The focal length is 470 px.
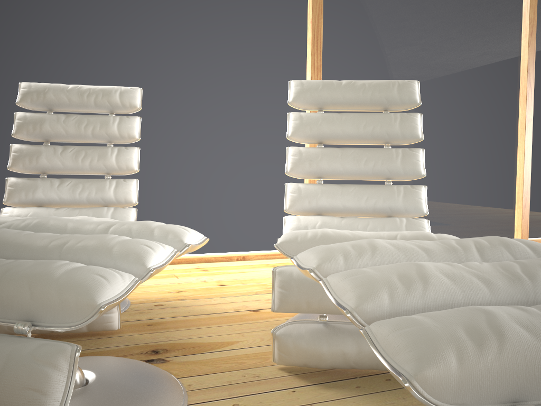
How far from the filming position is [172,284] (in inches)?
90.5

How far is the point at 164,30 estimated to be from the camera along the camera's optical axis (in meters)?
2.73

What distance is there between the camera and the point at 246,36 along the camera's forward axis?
291 cm

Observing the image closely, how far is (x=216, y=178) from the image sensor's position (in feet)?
9.44

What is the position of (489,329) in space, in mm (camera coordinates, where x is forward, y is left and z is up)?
(552, -258, -166)

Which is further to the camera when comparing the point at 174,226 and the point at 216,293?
the point at 216,293

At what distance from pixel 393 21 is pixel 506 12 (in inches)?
41.3

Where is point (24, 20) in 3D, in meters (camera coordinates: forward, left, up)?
(2.48, 1.30, 0.89)

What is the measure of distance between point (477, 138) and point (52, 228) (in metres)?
3.25

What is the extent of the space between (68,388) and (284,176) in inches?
95.0

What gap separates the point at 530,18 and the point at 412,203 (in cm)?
276

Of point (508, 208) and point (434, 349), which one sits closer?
point (434, 349)

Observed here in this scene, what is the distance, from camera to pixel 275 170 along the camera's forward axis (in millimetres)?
3011

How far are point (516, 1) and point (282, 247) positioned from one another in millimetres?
3396

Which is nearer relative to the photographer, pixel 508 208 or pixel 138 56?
pixel 138 56

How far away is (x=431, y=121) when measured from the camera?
3421mm

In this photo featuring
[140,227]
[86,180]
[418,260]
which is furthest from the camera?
[86,180]

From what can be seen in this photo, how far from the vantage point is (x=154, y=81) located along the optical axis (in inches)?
107

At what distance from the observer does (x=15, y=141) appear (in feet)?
8.16

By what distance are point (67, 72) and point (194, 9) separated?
32.2 inches

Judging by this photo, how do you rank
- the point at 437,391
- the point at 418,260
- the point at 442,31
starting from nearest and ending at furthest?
the point at 437,391, the point at 418,260, the point at 442,31

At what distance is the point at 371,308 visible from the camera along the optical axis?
26.0 inches

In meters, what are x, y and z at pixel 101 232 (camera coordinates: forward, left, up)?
(1.13, 0.41, -0.11)
